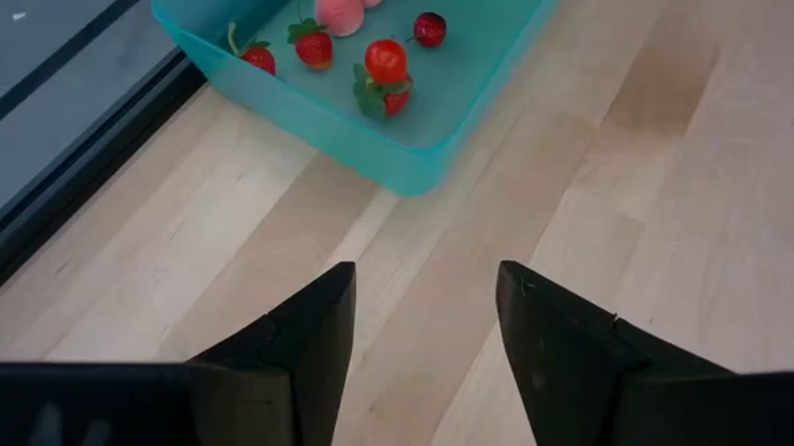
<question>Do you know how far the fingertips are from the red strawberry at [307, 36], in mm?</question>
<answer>Looks like 228mm.</answer>
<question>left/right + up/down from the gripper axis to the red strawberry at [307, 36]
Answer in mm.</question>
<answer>The gripper should go 65mm to the left and 65mm up.</answer>
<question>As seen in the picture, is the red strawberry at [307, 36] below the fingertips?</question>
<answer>No.</answer>
